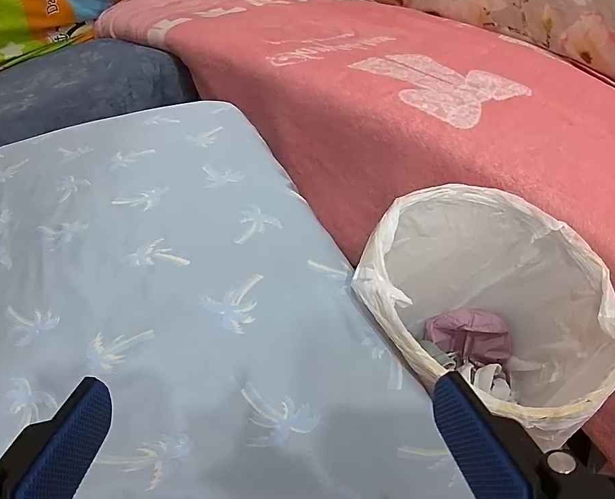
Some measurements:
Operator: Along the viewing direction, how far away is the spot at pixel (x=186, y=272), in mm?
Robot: 316mm or so.
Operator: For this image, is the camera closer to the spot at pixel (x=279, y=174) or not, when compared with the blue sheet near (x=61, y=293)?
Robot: No
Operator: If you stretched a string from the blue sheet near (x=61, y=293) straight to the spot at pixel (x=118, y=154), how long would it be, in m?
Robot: Roughly 0.212m in a straight line.
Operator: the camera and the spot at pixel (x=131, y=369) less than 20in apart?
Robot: Yes
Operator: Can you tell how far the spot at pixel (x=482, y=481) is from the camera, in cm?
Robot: About 8.0cm.
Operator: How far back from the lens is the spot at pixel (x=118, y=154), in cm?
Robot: Around 44.2cm.
